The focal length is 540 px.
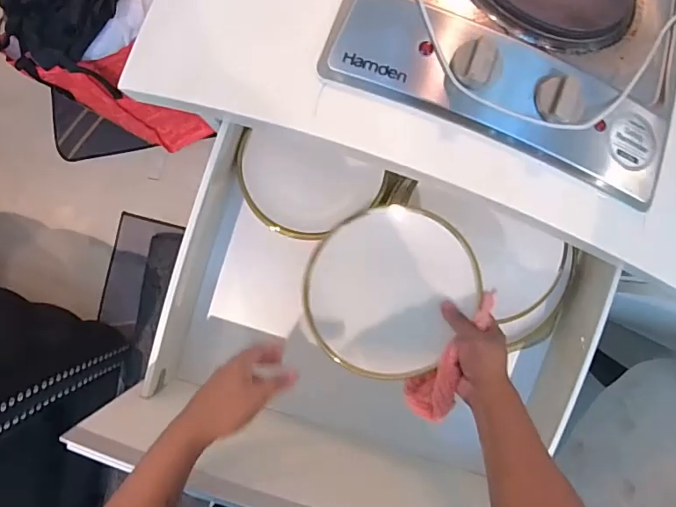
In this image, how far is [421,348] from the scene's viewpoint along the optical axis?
602 mm

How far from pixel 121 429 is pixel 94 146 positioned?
93.7 centimetres

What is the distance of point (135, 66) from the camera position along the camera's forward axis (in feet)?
1.367

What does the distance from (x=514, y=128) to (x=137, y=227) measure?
1.054m

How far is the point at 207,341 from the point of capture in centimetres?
78.0

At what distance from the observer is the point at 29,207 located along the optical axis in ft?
4.206

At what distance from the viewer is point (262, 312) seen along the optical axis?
80.0cm

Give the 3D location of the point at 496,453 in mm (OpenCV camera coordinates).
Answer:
(147, 178, 456)

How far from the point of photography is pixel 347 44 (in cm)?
40.4

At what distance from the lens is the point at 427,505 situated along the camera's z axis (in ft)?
1.894

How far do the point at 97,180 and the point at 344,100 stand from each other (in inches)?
41.54

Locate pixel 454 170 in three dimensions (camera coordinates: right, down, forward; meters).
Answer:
(0.091, -0.067, 0.416)

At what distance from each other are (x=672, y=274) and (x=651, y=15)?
0.242 meters

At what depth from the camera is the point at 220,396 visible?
0.458 metres

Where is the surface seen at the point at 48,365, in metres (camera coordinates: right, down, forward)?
(-0.514, 0.178, 0.848)

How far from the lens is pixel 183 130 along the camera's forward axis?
121.2 cm

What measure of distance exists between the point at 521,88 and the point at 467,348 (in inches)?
10.91
